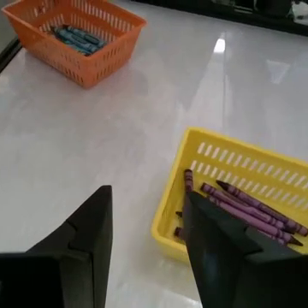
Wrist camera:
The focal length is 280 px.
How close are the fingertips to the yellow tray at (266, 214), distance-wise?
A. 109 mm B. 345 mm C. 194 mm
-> C
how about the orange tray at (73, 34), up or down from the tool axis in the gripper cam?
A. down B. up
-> B
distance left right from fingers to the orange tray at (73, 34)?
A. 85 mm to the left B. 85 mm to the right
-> A
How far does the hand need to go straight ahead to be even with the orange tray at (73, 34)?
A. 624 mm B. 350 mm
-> B
